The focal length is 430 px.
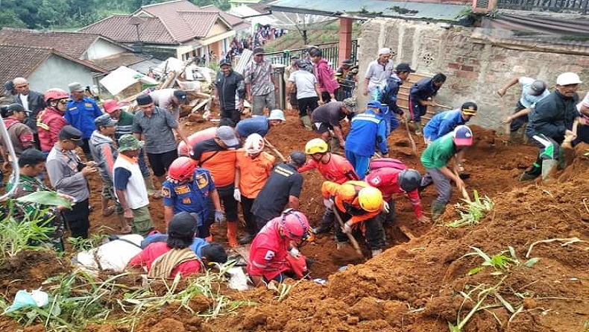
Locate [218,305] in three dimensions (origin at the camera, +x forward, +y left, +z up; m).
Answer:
(2.70, 0.48, -0.87)

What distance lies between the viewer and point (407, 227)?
5.28m

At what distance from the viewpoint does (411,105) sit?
24.3 feet

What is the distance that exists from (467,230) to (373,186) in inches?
54.6

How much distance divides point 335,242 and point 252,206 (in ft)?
3.70

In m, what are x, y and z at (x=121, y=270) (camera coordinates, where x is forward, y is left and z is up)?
(3.36, 1.35, -0.81)

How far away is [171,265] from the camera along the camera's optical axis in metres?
3.21

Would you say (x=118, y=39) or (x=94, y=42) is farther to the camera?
(x=118, y=39)

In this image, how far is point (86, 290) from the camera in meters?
2.71

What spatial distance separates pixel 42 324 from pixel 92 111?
4516mm

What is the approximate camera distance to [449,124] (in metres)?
5.54

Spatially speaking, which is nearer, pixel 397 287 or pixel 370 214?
pixel 397 287

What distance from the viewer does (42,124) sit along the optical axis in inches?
235

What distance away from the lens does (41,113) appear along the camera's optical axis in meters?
6.25

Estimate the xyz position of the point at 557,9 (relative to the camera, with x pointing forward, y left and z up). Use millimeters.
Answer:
(6816, -4152, 2474)

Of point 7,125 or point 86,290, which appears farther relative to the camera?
point 7,125

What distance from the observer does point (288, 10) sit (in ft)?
34.2

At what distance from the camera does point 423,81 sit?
700cm

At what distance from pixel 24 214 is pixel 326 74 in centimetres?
602

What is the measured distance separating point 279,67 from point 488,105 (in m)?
4.74

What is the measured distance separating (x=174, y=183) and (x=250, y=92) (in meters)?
4.21

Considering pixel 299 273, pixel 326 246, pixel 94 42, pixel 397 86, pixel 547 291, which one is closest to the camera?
pixel 547 291

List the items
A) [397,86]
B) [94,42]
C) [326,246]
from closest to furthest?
[326,246] → [397,86] → [94,42]
